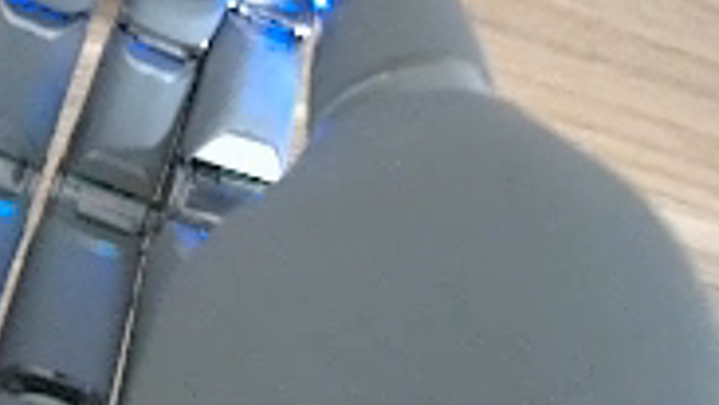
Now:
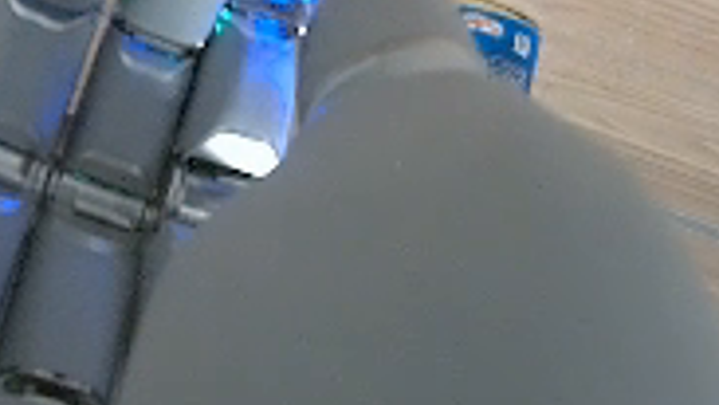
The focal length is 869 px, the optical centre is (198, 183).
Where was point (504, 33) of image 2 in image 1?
out of view
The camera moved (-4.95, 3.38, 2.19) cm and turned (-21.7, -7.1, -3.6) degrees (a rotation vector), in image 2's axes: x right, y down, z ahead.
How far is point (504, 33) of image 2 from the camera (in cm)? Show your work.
Same point in image 1: out of view, so can't triangulate
Depth ≈ 34.5 cm
